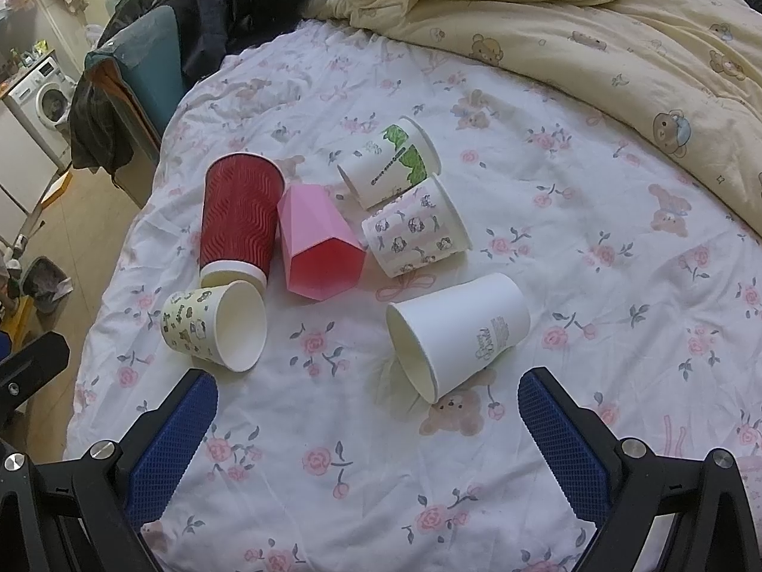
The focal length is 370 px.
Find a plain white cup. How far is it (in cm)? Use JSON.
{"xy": [446, 334], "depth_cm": 20.4}
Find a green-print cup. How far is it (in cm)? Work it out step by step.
Position in the image: (400, 156)
Opposite edges: (352, 191), (429, 139)
Apparent span = √((429 − 352)² + (191 − 139)²) = 93 px
Real span ≈ 8.5 cm
Depth = focal length × real span / apparent span = 370 × 8.5 / 93 = 33.8 cm
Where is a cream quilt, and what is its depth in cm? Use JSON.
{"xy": [645, 54], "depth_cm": 33.0}
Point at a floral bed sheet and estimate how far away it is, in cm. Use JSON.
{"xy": [337, 502], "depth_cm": 20.7}
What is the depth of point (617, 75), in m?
0.309
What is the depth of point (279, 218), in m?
0.315
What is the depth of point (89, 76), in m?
0.413
